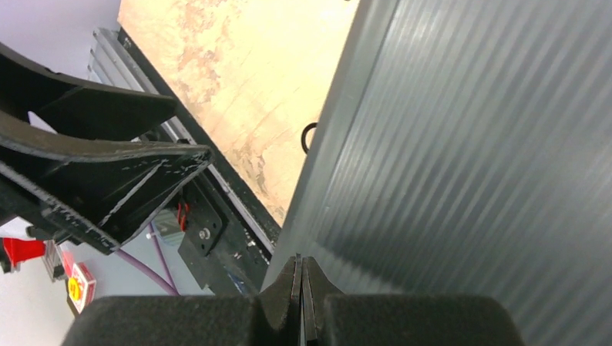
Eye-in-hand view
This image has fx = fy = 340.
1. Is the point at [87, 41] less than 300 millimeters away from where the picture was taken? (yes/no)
no
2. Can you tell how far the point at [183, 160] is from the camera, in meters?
~0.209 meters
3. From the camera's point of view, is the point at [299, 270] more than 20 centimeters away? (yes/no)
no
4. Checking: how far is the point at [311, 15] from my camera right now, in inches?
~11.0 inches
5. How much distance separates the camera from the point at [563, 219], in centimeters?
~10.1 centimeters
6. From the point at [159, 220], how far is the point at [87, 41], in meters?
~0.312 meters
